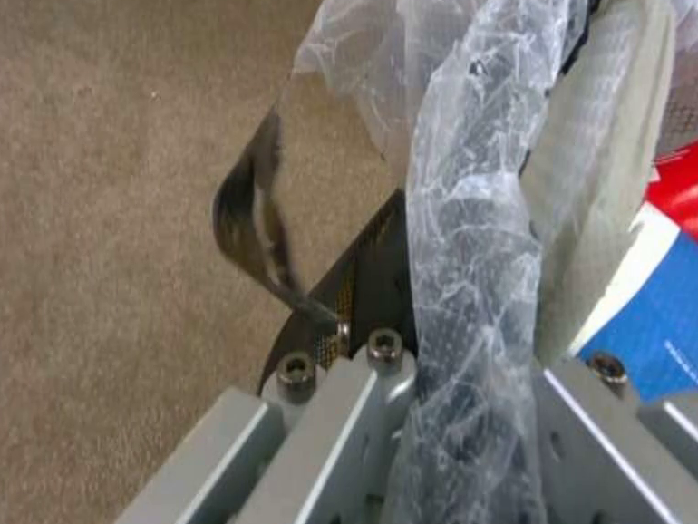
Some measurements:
How far off is the spot at pixel <505, 468> from whoever took this picture in m? Number only.
Answer:
0.09
Quick one: depth of the spot at pixel <29, 179> in m? Number only.
Answer:
0.46
Tell me by how much the spot at pixel <207, 39> is farther from the camera than the spot at pixel <397, 383>. (Unit: m) Number only.
Answer:
0.50
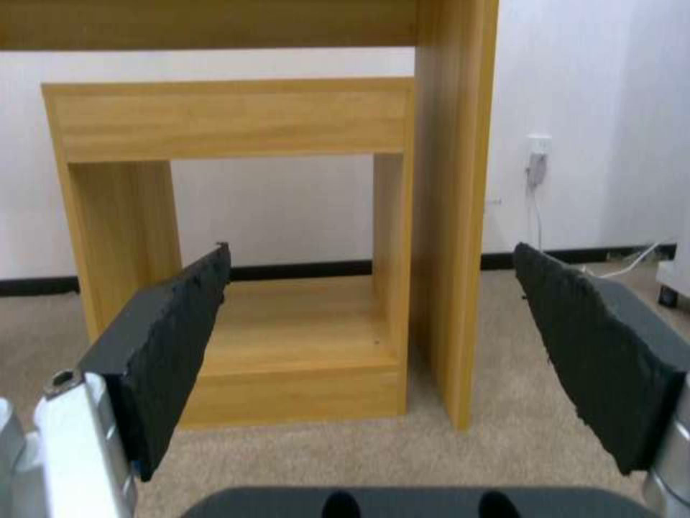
How far off is the spot at pixel <19, 170> from whoever took this picture in m? Number only.
Answer:
1.14
Quick one: depth of the spot at pixel <532, 170> in m? Number only.
Answer:
1.29
Tell me by how much the spot at pixel <132, 68> is farther from the camera than the spot at pixel <86, 284>. (Unit: m) Number only.
Answer:
0.50
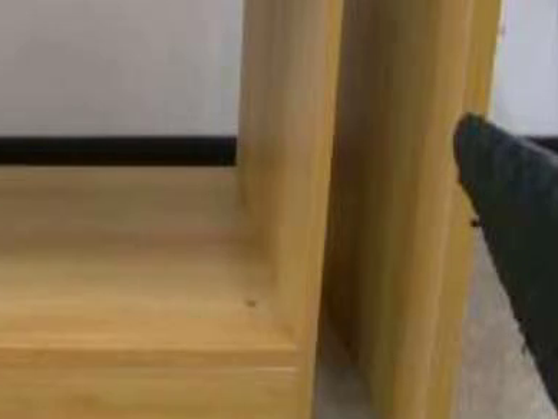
How far off is the spot at pixel <144, 157> from whoever took this picture in m? Number only.
Answer:
1.26
Quick one: depth of the spot at pixel <180, 158> in m? Number only.
Answer:
1.27
